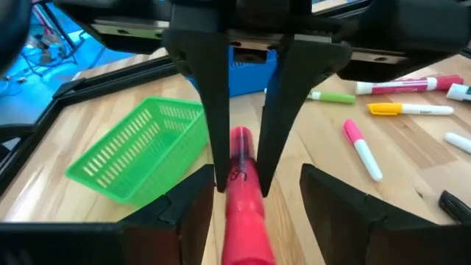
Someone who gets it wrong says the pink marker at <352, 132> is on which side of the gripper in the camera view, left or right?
Left.

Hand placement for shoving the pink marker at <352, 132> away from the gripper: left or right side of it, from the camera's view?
Left.

